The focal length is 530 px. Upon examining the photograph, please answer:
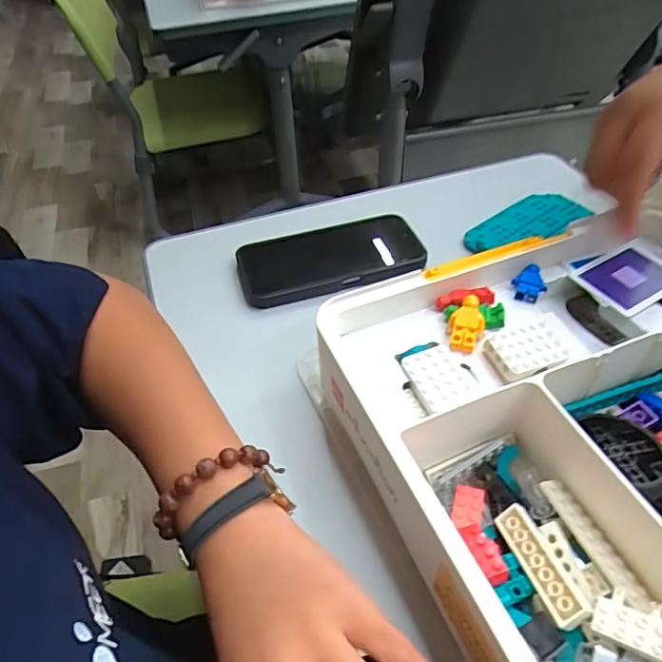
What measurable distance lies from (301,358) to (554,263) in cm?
21.2

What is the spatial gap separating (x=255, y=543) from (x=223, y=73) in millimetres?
1581

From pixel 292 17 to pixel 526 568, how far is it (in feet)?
3.822

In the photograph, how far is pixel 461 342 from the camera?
33.7 cm

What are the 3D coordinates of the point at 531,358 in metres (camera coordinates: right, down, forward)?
(0.124, 0.017, 0.327)

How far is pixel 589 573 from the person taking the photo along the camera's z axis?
0.920 ft

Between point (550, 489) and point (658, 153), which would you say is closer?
point (550, 489)

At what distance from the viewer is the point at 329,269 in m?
0.490

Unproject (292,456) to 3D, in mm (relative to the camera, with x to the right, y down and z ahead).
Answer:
(-29, 93, 395)

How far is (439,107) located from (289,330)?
0.849m

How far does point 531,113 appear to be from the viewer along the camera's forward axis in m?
1.345

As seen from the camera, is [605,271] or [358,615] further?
[605,271]

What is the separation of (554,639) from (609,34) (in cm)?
141.3

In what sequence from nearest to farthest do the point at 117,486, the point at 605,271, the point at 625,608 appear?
the point at 625,608, the point at 605,271, the point at 117,486

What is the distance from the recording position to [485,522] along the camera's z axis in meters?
0.313

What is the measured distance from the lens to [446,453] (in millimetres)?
328

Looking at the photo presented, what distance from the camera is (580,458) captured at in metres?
0.313

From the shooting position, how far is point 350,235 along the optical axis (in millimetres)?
522

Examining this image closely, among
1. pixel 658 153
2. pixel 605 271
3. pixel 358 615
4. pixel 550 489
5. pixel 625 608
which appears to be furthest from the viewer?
pixel 605 271

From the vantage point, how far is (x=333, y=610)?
223 millimetres

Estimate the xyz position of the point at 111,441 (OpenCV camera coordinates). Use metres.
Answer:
(-0.438, 0.221, 1.056)

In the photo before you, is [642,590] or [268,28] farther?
[268,28]

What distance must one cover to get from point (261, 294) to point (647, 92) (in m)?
0.320
